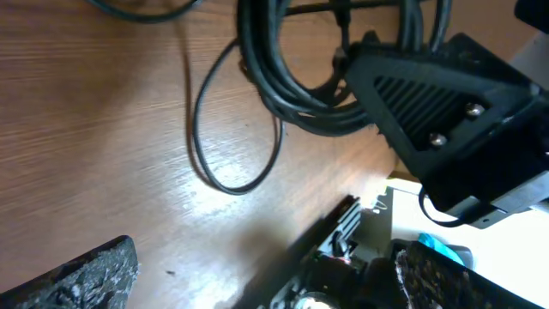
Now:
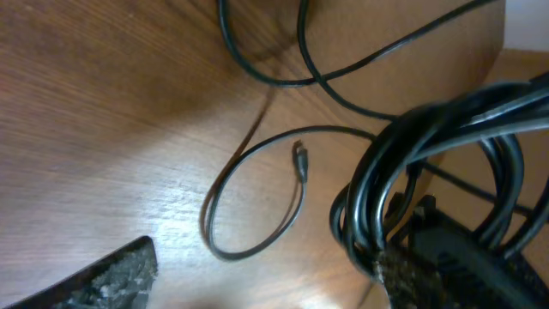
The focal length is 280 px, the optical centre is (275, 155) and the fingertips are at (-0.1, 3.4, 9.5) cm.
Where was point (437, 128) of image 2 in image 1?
out of view
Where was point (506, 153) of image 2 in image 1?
out of view
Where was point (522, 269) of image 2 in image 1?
[453, 52]
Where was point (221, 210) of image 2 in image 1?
[212, 157]
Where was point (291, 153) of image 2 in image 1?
[241, 73]
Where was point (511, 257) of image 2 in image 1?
[439, 47]
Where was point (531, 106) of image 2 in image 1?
out of view
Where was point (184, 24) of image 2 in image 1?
[42, 17]
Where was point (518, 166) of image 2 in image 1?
out of view
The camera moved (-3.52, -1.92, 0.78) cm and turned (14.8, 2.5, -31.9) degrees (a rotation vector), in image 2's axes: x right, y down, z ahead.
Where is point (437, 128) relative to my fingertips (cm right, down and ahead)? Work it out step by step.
Match in image 1: out of view, so can't triangulate
Depth ≈ 9.4 cm
Right of the camera = (x - centre x) · depth / focal length = (437 - 275) · 9.4 / 280 = 5.4 cm
Down from the camera = (y - centre y) · depth / focal length = (128 - 155) · 9.4 / 280 = -0.9 cm
Offset = (right, down, depth) - fingertips = (5.4, -0.9, 9.4) - (-0.1, 3.4, 9.5) = (5.5, -4.3, -0.1) cm
Between the fingers? no
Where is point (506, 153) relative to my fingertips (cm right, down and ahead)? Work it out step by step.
Match in image 1: out of view, so can't triangulate
Depth ≈ 10.6 cm
Right of the camera ≈ 8.9 cm
Down from the camera ≈ -0.1 cm
Offset = (right, down, depth) - fingertips = (8.9, -0.1, 10.6) - (-0.1, 3.4, 9.5) = (9.0, -3.5, 1.1) cm
Between the fingers? no
